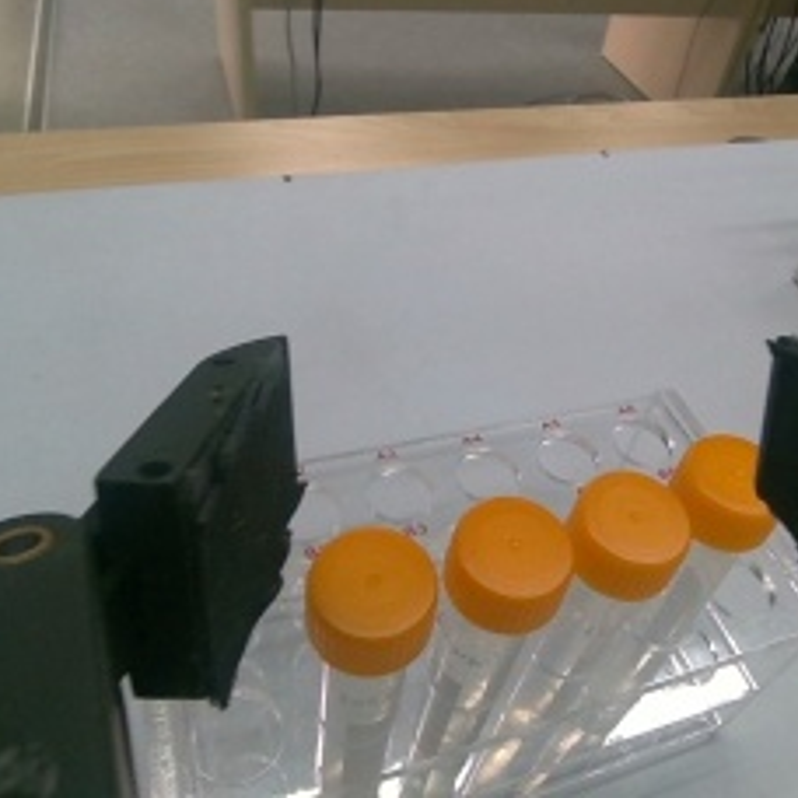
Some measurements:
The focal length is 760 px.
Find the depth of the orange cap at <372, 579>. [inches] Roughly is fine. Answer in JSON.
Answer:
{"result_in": 5}
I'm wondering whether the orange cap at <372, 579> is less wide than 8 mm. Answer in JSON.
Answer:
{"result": false}
